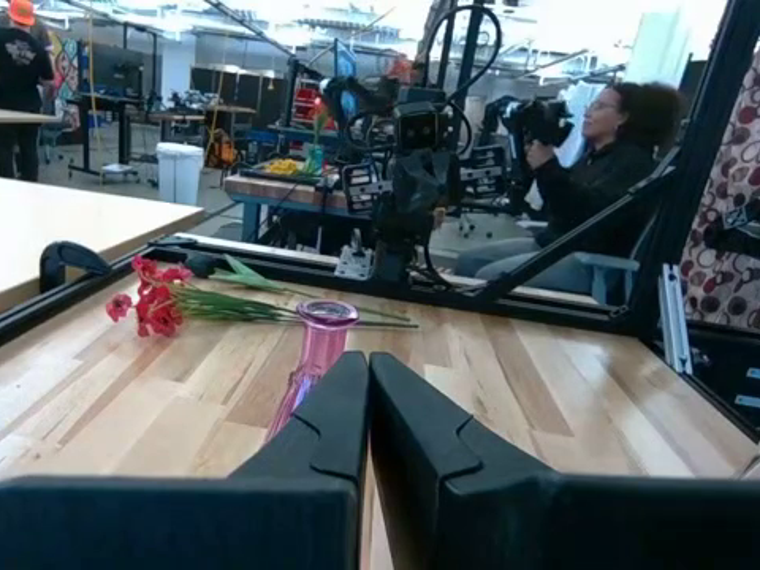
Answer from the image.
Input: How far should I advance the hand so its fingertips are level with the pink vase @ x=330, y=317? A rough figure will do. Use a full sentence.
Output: The along-axis distance from the fingertips to the pink vase @ x=330, y=317 works out to 6 inches.
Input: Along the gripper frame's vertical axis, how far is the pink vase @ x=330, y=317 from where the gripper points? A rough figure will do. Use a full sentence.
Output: For the arm to point straight at the pink vase @ x=330, y=317, its up/down shift in the tool frame is 2 inches down.
